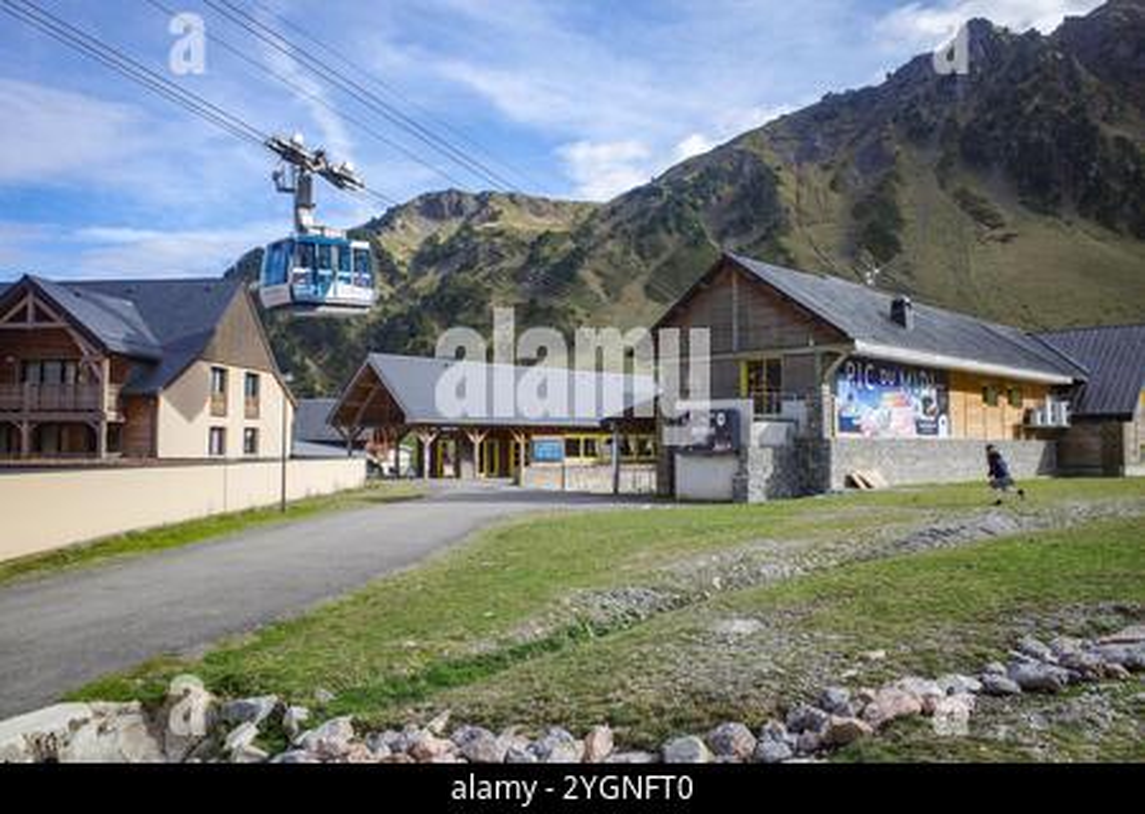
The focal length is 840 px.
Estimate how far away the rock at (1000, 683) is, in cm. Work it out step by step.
Opposite edges: (981, 684), (1019, 685)
True size: about 28.9 cm
Size in the image = sqrt((1019 - 981)^2 + (685 - 684)^2) = 38 px
Depth = focal length * true size / size in the image = 840 * 28.9 / 38 = 638.8 cm
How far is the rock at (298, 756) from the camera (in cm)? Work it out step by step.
Opposite edges: (269, 761), (320, 761)
True size: about 37.3 cm
Size in the image = 320 - 269 = 51 px
Depth = focal length * true size / size in the image = 840 * 37.3 / 51 = 614.4 cm
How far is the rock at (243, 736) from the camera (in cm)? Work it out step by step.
Opposite edges: (225, 750), (253, 722)
True size: about 31.5 cm
Size in the image = sqrt((253 - 225)^2 + (750 - 722)^2) = 40 px
Depth = focal length * true size / size in the image = 840 * 31.5 / 40 = 661.5 cm
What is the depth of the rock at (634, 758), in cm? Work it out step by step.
Opposite edges: (605, 760), (656, 760)
True size: about 34.8 cm
Size in the image = 656 - 605 = 51 px
Depth = focal length * true size / size in the image = 840 * 34.8 / 51 = 573.2 cm
